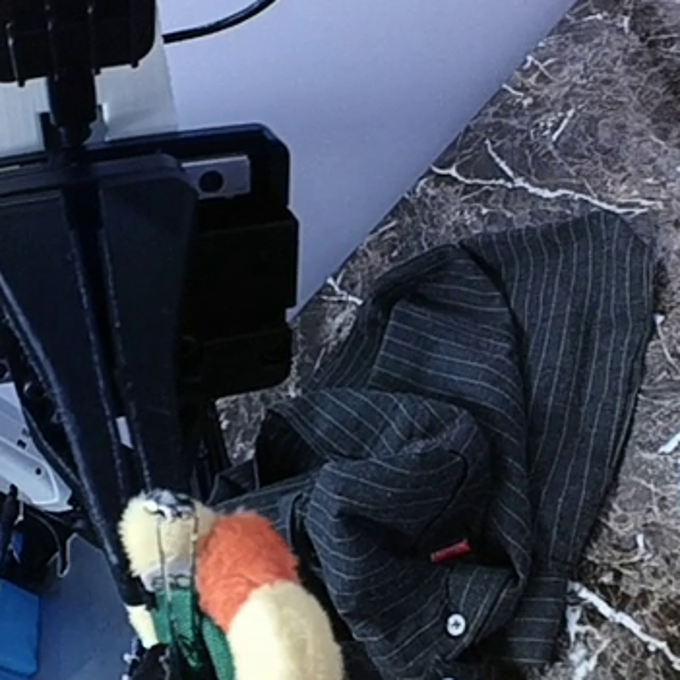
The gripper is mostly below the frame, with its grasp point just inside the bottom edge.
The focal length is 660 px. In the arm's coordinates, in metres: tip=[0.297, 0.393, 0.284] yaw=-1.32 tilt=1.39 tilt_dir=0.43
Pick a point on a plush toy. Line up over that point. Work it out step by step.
Plush toy: pixel (250, 636)
Spot straight below the gripper: (260, 669)
Offset right in the image ≈ 0.015 m
Offset up in the image ≈ -0.004 m
Image right, in the arm's axes = (cos(yaw), sin(yaw)) = (cos(-1.32), sin(-1.32)) = (0.248, -0.969)
Image up, in the arm's axes = (-sin(yaw), cos(yaw)) = (0.969, 0.248)
Move = offset right * image right + offset up * image up = 0.015 * (0.248, -0.969) + (-0.004) * (0.969, 0.248) = (0.000, -0.016) m
New position = tip + move = (0.297, 0.393) + (0.000, -0.016) = (0.297, 0.377) m
Length of the move = sqrt(0.000^2 + (-0.016)^2) = 0.016 m
Lined up before moving (within 0.02 m)? 0.016 < 0.02, so yes
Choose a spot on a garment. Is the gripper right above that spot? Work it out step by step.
Garment: pixel (436, 475)
Spot straight below the gripper: (260, 669)
Offset right in the image ≈ -0.045 m (measured parallel to the ground, though from here the point appears right of the landing spot)
Offset up in the image ≈ 0.154 m
Image right, in the arm's axes = (cos(yaw), sin(yaw)) = (cos(-1.32), sin(-1.32)) = (0.248, -0.969)
Image up, in the arm's axes = (-sin(yaw), cos(yaw)) = (0.969, 0.248)
Move = offset right * image right + offset up * image up = -0.045 * (0.248, -0.969) + 0.154 * (0.969, 0.248) = (0.138, 0.082) m
New position = tip + move = (0.297, 0.393) + (0.138, 0.082) = (0.435, 0.475) m
Length of the move = sqrt(0.138^2 + 0.082^2) = 0.161 m
Lined up (within 0.02 m)? 0.161 >= 0.02, so no
